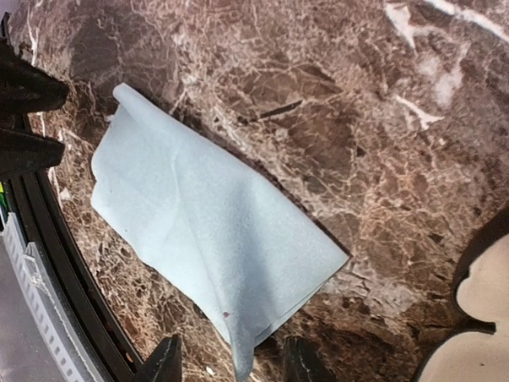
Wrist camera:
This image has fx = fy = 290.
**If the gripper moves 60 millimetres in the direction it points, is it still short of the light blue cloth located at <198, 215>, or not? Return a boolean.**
False

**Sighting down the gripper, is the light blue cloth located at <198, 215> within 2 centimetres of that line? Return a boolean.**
False

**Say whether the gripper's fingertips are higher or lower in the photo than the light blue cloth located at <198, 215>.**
Lower

